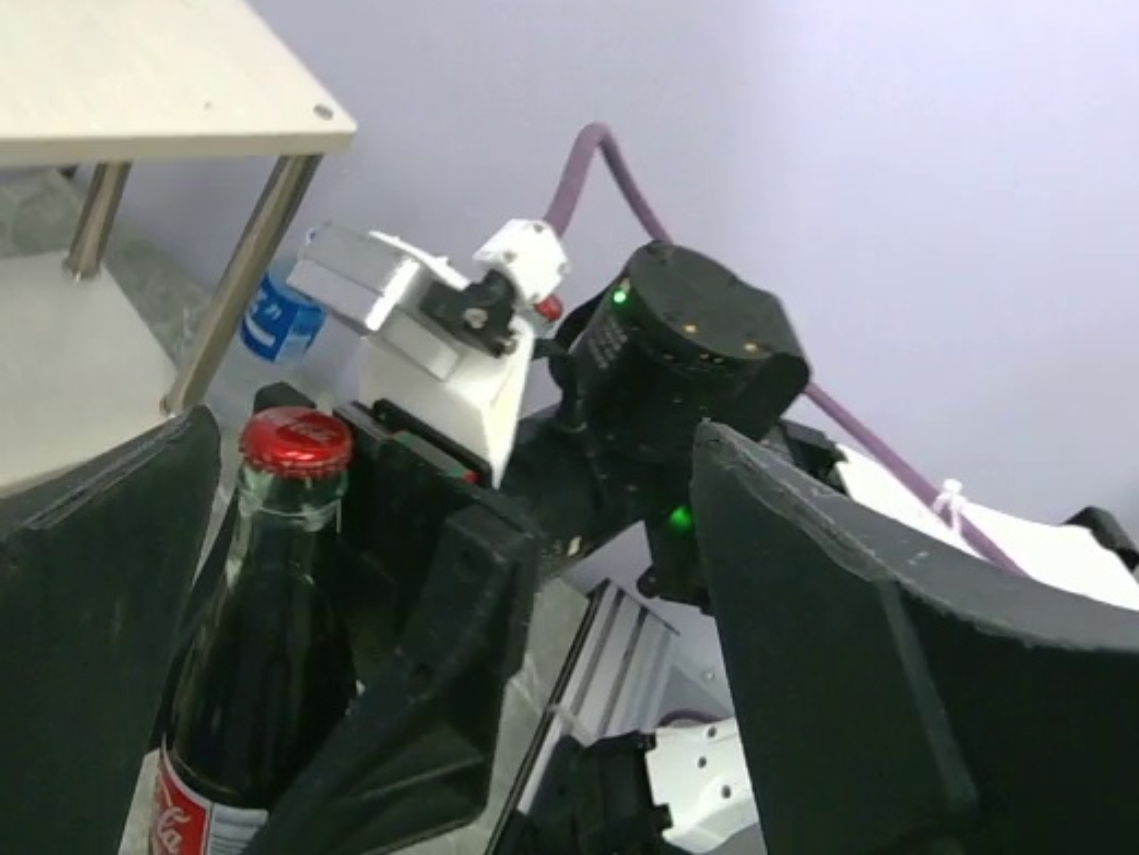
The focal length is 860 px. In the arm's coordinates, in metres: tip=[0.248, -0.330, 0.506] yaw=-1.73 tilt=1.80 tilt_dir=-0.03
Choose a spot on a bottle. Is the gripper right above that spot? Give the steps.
Bottle: at (263, 692)
Going straight down, the gripper lands at: (195, 792)
Offset right in the picture ≈ 0.006 m
Offset up in the picture ≈ 0.018 m
Picture right, in the arm's axes = (cos(yaw), sin(yaw)) = (cos(-1.73), sin(-1.73)) = (-0.159, -0.987)
Picture up, in the arm's axes = (-sin(yaw), cos(yaw)) = (0.987, -0.159)
Move = offset right × picture right + offset up × picture up = 0.006 × (-0.159, -0.987) + 0.018 × (0.987, -0.159) = (0.017, -0.009) m
Target = tip + move = (0.248, -0.330) + (0.017, -0.009) = (0.265, -0.339) m
Length of the move = √(0.017² + (-0.009)²) = 0.019 m
Lined up (within 0.02 m)? 0.019 < 0.02, so yes
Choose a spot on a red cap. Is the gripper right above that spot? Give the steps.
Red cap: at (287, 440)
Going straight down, the gripper lands at: (195, 792)
Offset right in the picture ≈ -0.014 m, after correcting for the viewing angle (in raw pixels, the point is right of the landing spot)
Offset up in the picture ≈ 0.065 m
Picture right, in the arm's axes = (cos(yaw), sin(yaw)) = (cos(-1.73), sin(-1.73)) = (-0.159, -0.987)
Picture up, in the arm's axes = (-sin(yaw), cos(yaw)) = (0.987, -0.159)
Move = offset right × picture right + offset up × picture up = -0.014 × (-0.159, -0.987) + 0.065 × (0.987, -0.159) = (0.066, 0.003) m
Target = tip + move = (0.248, -0.330) + (0.066, 0.003) = (0.314, -0.327) m
Length of the move = √(0.066² + 0.003²) = 0.066 m
Lined up (within 0.02 m)? 0.066 ≥ 0.02, so no
